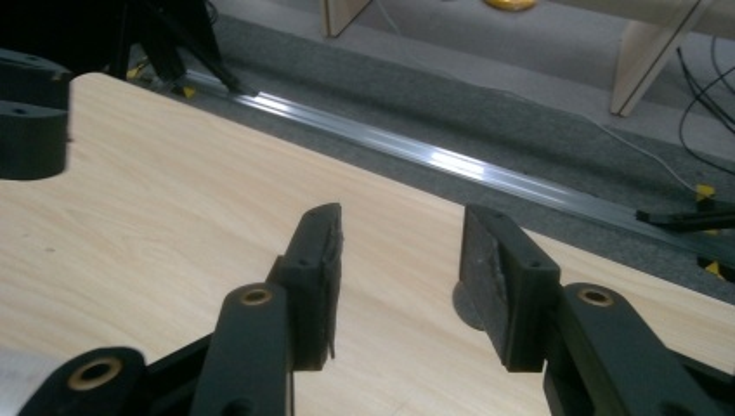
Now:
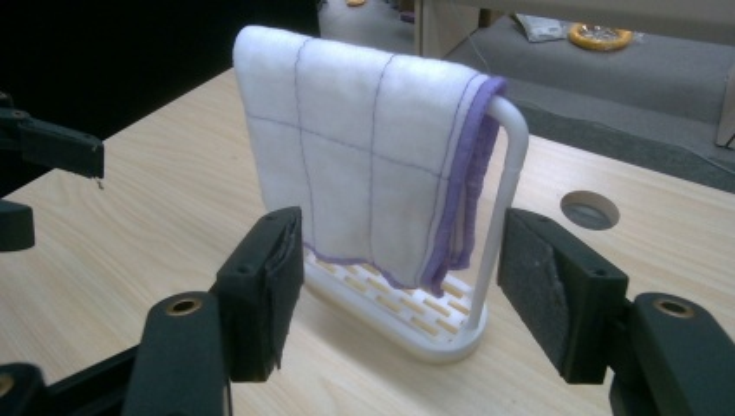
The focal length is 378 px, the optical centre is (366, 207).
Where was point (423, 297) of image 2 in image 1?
out of view
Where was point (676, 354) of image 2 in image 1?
on the gripper
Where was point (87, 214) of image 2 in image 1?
out of view
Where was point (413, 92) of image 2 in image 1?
out of view
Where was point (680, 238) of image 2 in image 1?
hidden
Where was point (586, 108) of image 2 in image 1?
[497, 75]
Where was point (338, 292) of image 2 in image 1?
out of view
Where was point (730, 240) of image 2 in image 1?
hidden
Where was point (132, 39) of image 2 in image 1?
out of view
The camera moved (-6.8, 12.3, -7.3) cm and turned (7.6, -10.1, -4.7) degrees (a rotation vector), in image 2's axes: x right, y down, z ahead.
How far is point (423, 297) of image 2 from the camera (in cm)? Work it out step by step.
Match in image 1: out of view, so can't triangulate
Estimated depth ≈ 28.8 cm
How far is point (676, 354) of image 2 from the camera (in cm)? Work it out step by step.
Match in image 1: it moves with the camera, so can't triangulate
Estimated depth ≈ 5.3 cm
